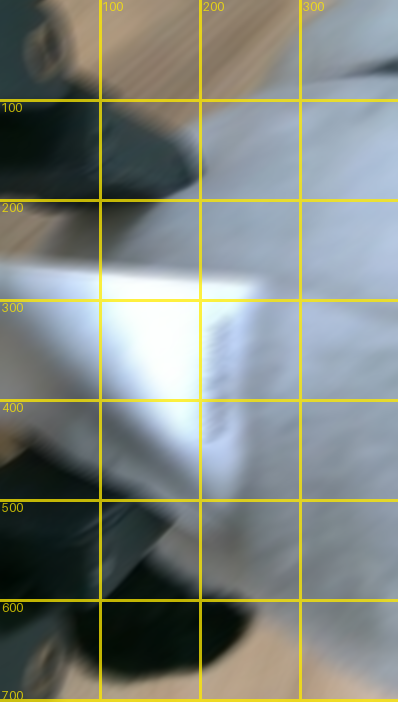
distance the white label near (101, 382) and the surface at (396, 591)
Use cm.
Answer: ~4.8 cm
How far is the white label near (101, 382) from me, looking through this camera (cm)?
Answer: ~8.0 cm
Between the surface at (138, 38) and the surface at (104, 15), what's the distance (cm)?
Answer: ~1.8 cm
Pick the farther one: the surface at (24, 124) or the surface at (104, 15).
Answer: The surface at (104, 15)
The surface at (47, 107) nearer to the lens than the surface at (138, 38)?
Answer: Yep
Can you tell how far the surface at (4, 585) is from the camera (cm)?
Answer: ~7.4 cm
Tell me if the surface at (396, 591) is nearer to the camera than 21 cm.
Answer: Yep
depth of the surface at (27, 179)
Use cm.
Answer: ~7.5 cm
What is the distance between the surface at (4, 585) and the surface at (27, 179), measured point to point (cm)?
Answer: ~4.8 cm
